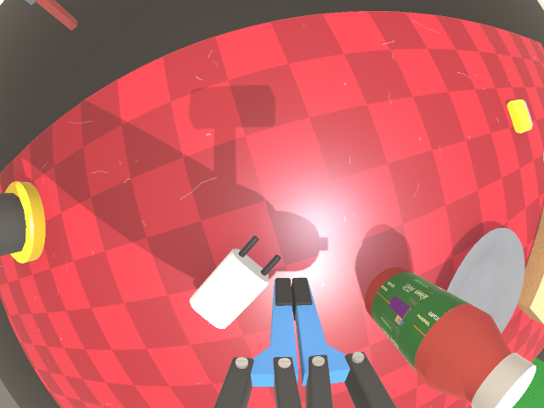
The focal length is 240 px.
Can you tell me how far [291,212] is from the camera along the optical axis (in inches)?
6.40

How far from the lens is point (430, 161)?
0.161m

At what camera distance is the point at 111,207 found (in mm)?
163

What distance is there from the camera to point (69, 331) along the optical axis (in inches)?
6.54

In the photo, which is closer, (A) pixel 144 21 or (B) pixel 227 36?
(B) pixel 227 36

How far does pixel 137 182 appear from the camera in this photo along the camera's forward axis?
6.39 inches

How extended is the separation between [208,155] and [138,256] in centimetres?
9.7

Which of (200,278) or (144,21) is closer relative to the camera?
(200,278)

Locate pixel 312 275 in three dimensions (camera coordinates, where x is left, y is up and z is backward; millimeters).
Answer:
(-29, -52, -164)

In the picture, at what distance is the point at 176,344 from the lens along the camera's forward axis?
0.165 m

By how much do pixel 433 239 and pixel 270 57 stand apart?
19.8 centimetres

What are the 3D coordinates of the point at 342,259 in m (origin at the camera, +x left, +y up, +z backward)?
(-0.052, -0.041, -0.163)

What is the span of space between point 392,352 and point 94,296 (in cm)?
27.9

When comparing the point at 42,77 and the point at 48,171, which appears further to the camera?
the point at 42,77

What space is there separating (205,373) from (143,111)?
0.752 feet

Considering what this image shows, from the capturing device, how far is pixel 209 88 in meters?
0.160

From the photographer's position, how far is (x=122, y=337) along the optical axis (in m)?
0.166
